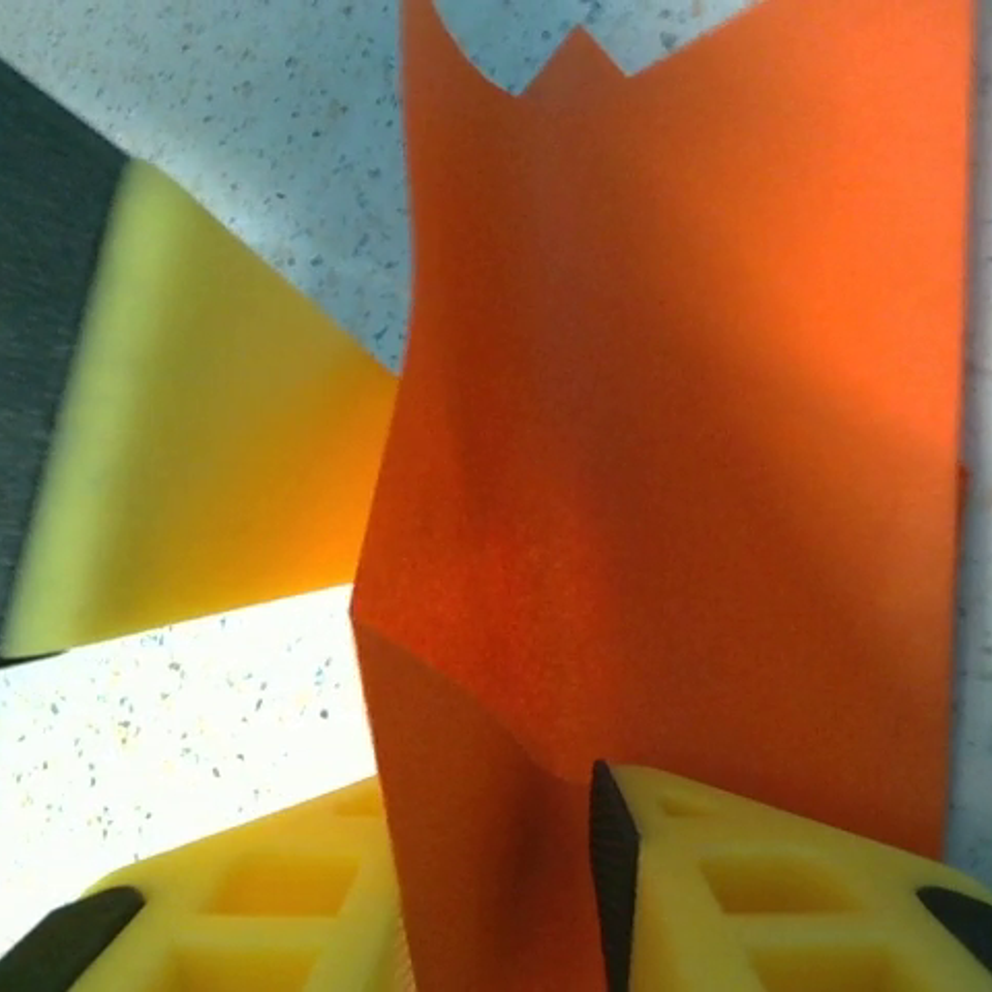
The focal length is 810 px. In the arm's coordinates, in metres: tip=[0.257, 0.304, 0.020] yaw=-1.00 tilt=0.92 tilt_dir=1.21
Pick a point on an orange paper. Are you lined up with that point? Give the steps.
Orange paper: pixel (660, 546)
Going straight down, the gripper lands at: (525, 804)
Gap right in the image ≈ 0.014 m
Gap up in the image ≈ 0.030 m
Image right, in the arm's axes = (cos(yaw), sin(yaw)) = (cos(-1.00), sin(-1.00)) = (0.540, -0.841)
Image up, in the arm's axes = (-sin(yaw), cos(yaw)) = (0.841, 0.540)
Move = gap right × image right + gap up × image up = 0.014 × (0.540, -0.841) + 0.030 × (0.841, 0.540) = (0.033, 0.004) m
New position = tip + move = (0.257, 0.304) + (0.033, 0.004) = (0.290, 0.308) m
Distance to move = √(0.033² + 0.004²) = 0.033 m
Lined up (within 0.02 m)? 0.033 ≥ 0.02, so no
